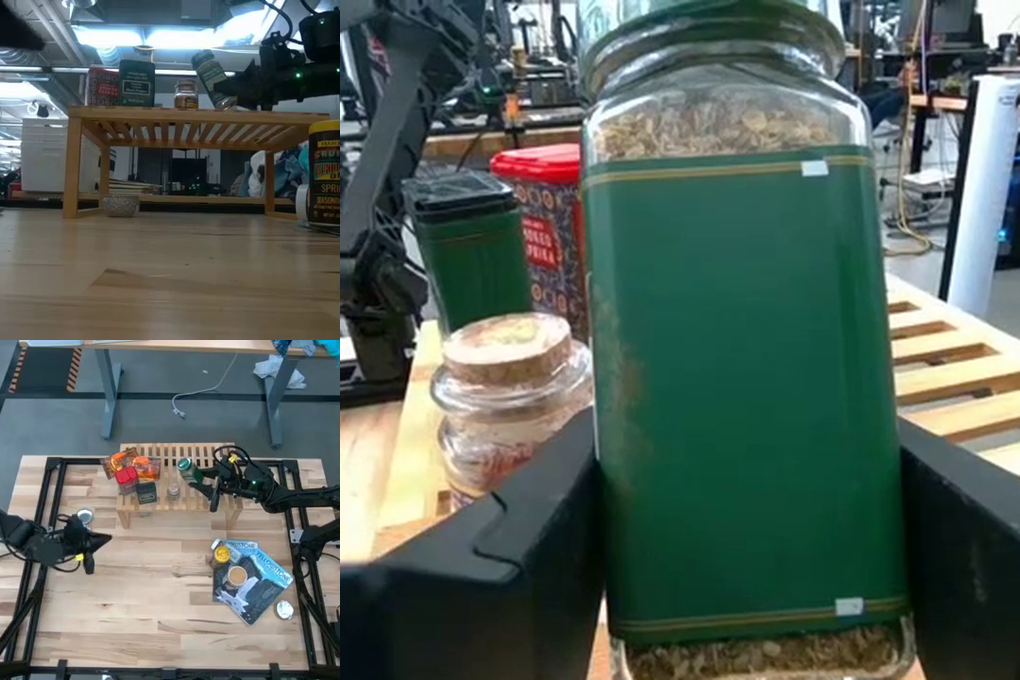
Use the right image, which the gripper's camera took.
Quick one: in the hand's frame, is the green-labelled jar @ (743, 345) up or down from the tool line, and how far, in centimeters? 2.6 up
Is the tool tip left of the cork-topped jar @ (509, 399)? nope
